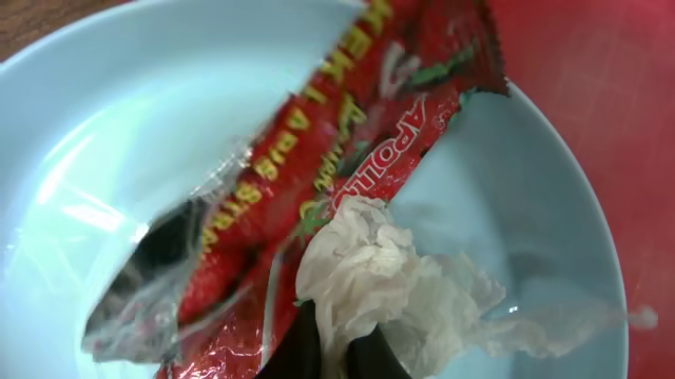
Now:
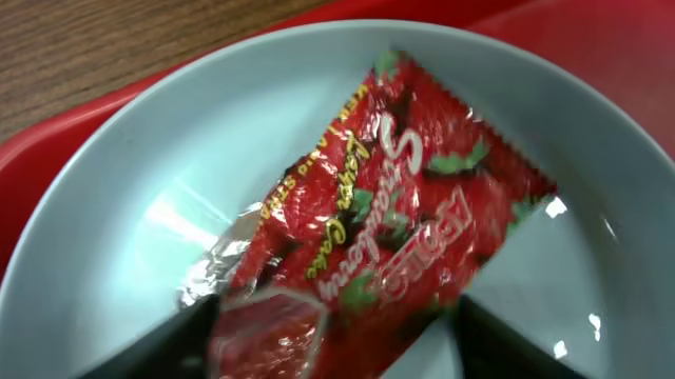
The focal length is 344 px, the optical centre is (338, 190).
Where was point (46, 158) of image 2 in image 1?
out of view
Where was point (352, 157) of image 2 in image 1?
moved
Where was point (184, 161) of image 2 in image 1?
[59, 156]
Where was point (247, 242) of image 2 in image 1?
moved
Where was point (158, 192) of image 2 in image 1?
[36, 191]
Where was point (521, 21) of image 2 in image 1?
out of view
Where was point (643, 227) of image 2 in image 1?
[528, 175]
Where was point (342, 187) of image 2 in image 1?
moved
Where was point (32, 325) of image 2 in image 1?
out of view
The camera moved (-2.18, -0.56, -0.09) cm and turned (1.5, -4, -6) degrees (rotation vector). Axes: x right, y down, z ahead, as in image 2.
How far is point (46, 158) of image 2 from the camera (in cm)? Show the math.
Match in image 1: out of view, so can't triangulate
Estimated depth ≈ 8.8 cm
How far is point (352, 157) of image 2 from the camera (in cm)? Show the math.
Match in image 1: it moved, so can't triangulate
Estimated depth ≈ 8.3 cm
